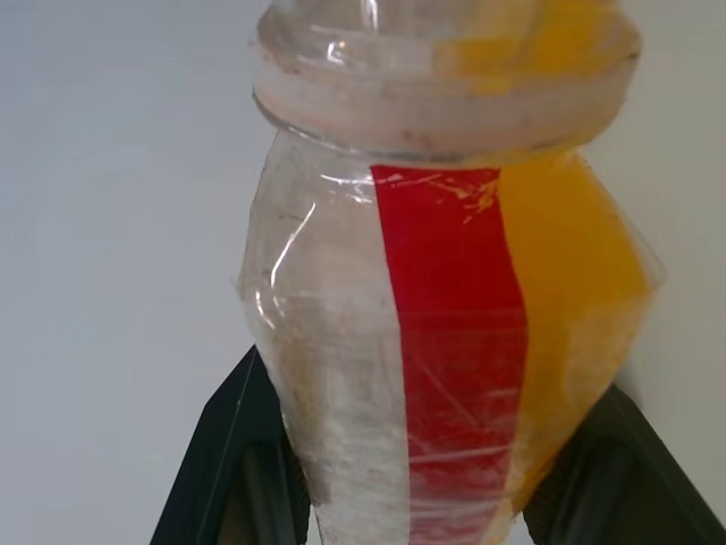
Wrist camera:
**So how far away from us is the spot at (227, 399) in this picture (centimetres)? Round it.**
Looks like 7 cm.

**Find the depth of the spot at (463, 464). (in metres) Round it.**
The depth is 0.06 m.

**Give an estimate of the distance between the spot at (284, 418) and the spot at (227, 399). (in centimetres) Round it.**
The distance is about 1 cm.

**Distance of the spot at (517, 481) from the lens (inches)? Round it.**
Depth: 3 in.

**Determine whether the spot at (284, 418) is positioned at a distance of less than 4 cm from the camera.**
no

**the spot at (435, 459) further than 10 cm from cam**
no

